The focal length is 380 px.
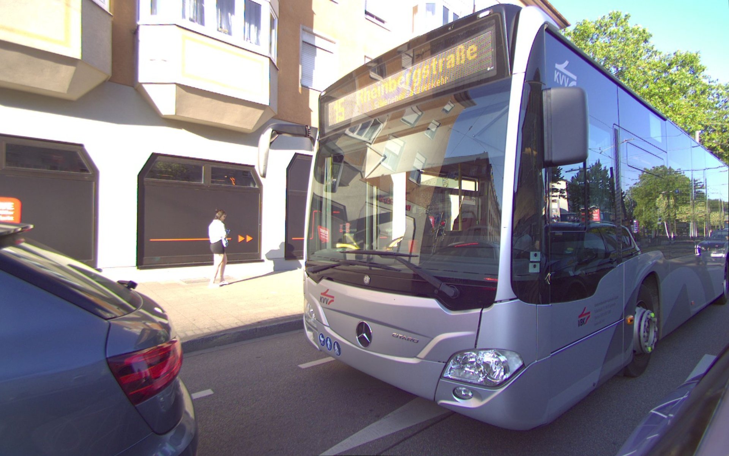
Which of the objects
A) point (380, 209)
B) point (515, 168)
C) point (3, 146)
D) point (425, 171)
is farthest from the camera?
point (3, 146)

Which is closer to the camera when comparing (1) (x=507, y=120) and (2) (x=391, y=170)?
(1) (x=507, y=120)

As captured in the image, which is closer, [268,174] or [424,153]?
[424,153]

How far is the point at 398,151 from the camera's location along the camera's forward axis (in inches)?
129

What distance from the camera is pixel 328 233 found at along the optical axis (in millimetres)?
4236

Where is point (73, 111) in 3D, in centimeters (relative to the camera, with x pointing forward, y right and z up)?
(734, -557, 209)

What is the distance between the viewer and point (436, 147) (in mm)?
2978

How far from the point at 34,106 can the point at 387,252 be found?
24.8ft

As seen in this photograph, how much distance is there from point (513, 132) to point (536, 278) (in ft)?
10.7

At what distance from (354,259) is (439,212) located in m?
1.10

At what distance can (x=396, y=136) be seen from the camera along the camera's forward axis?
3.32m

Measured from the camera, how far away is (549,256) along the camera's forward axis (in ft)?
9.79

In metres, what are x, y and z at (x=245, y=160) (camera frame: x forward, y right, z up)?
(9.71, -2.93, 1.56)

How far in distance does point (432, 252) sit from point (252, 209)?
7896 mm

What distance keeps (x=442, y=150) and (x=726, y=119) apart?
48518mm

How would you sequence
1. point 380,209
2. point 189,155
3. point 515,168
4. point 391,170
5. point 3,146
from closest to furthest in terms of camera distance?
1. point 515,168
2. point 391,170
3. point 380,209
4. point 3,146
5. point 189,155

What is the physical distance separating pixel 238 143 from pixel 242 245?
8.22ft

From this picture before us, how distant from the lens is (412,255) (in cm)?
296

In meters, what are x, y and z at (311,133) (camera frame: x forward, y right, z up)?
(4.02, -0.52, 0.92)

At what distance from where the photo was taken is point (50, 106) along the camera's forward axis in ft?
23.4

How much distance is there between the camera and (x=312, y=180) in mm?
4016

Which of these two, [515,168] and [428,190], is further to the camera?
[428,190]

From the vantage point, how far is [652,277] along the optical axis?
4.22 meters
